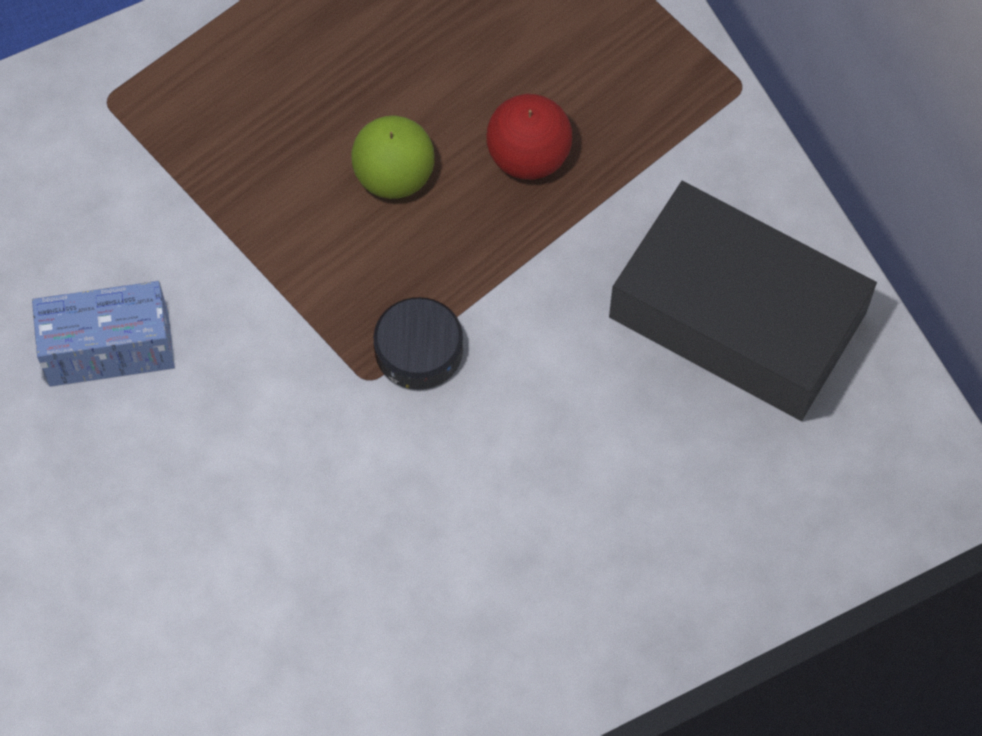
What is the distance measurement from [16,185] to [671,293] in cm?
66.1

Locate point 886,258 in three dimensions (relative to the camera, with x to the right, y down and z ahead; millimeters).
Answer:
(448, -125, 2598)

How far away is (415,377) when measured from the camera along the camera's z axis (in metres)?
2.157

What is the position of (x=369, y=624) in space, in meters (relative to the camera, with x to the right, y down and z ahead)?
(-0.111, 0.234, 2.091)

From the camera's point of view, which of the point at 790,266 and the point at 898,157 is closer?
the point at 790,266

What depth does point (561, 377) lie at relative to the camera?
86.32 inches

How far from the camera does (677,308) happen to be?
7.041 feet

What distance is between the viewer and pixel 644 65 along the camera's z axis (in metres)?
2.335

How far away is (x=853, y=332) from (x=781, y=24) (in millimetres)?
530

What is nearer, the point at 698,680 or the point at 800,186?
the point at 698,680

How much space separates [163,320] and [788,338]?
1.910ft

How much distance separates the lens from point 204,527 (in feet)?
6.985

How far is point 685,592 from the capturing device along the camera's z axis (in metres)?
2.104

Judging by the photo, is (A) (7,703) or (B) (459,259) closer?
(A) (7,703)

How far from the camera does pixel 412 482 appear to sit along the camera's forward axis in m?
2.148

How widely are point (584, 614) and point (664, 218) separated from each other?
0.386 meters

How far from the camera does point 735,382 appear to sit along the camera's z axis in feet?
7.158
